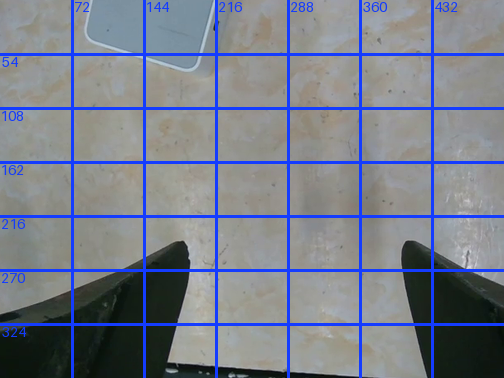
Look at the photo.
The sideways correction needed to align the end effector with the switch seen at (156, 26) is 10.7 centimetres left.
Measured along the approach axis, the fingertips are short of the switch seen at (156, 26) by 19.1 centimetres.
